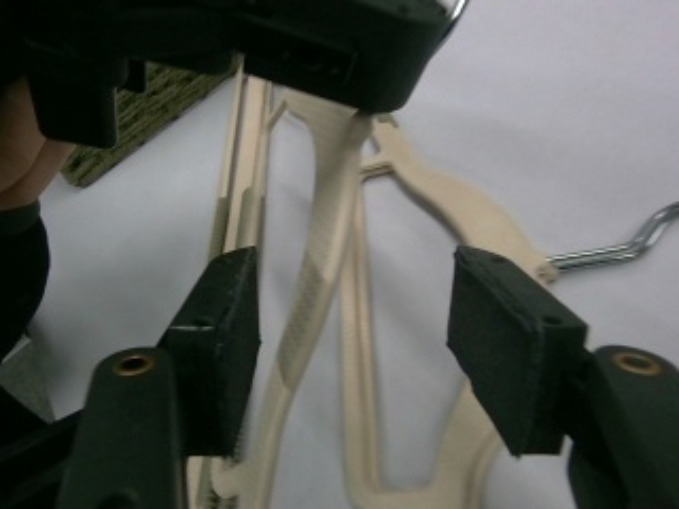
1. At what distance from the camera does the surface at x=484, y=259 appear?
9.7 cm
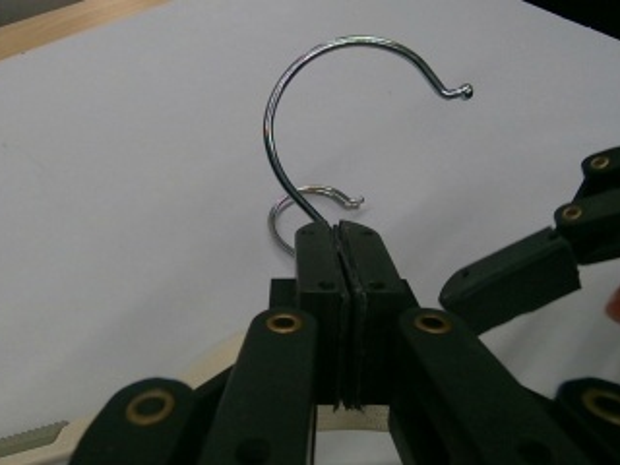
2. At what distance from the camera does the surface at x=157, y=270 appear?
21.3 cm
